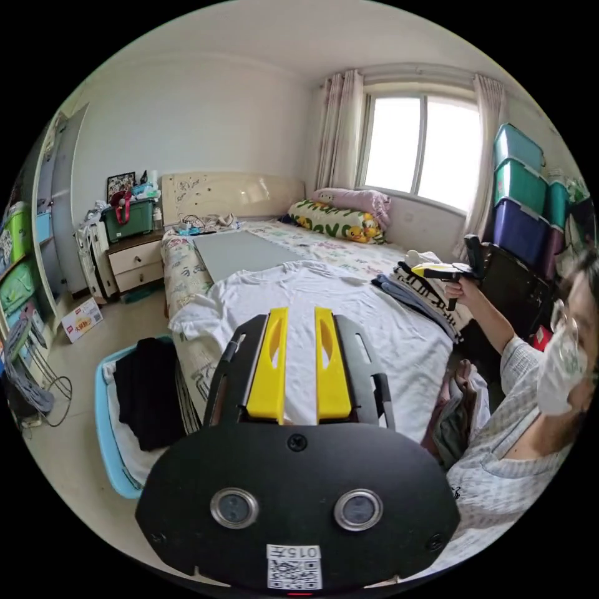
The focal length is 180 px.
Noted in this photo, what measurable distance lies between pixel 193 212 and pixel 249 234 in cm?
143.6

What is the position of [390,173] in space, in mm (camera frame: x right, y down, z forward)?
(1603, -2350, 2333)

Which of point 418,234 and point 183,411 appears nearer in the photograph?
point 183,411

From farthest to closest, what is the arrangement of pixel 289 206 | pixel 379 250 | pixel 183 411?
pixel 289 206 → pixel 379 250 → pixel 183 411

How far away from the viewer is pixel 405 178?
2.19 m

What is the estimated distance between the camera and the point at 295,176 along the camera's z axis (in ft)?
10.36

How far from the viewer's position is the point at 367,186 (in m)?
2.70

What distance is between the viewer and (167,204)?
1.97m

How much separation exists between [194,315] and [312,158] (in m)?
3.86

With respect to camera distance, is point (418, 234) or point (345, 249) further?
point (418, 234)

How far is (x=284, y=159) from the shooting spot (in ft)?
9.17

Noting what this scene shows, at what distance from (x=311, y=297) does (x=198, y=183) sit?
2.94 metres

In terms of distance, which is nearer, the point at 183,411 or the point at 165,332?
the point at 183,411

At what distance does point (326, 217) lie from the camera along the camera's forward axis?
7.671ft

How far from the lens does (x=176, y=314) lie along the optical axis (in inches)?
25.27

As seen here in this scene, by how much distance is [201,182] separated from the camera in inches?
85.22

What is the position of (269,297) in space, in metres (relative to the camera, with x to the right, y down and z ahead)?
(-0.135, -0.032, 0.752)

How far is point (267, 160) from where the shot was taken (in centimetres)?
262.7

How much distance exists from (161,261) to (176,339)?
6.449 feet

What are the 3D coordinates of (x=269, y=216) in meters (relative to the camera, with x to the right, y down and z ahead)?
(-0.627, -1.788, 3.241)

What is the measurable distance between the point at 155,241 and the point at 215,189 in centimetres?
142.7

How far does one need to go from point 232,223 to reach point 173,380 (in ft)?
7.20

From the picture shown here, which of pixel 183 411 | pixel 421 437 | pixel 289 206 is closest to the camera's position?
pixel 421 437
